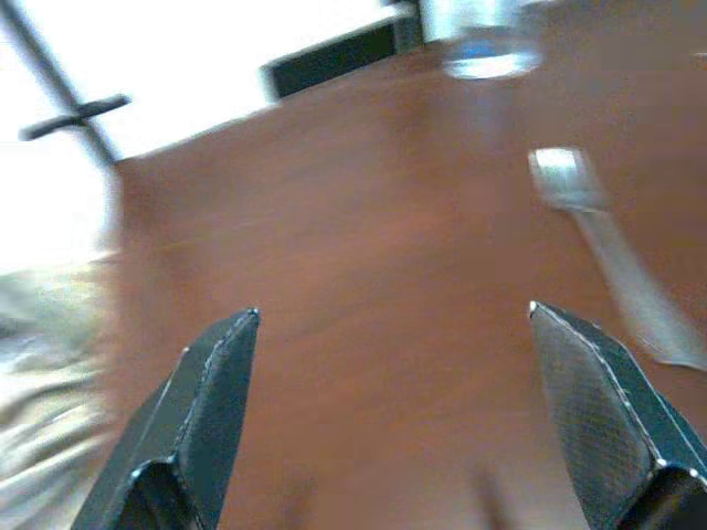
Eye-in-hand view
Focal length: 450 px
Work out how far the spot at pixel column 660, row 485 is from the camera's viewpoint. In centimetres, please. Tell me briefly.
In camera coordinates, the spot at pixel column 660, row 485 has a depth of 6.5 centimetres.
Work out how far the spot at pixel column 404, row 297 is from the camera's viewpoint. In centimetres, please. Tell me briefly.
In camera coordinates, the spot at pixel column 404, row 297 has a depth of 27.0 centimetres.
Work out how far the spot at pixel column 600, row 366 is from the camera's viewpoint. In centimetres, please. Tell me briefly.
In camera coordinates, the spot at pixel column 600, row 366 has a depth of 8.0 centimetres.
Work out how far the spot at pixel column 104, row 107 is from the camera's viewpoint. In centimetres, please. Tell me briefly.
In camera coordinates, the spot at pixel column 104, row 107 has a depth of 102.0 centimetres.
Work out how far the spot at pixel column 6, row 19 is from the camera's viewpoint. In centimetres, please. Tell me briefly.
In camera coordinates, the spot at pixel column 6, row 19 has a depth of 92.3 centimetres.
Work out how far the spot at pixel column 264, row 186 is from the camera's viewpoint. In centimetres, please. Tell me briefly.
In camera coordinates, the spot at pixel column 264, row 186 has a depth of 39.7 centimetres.
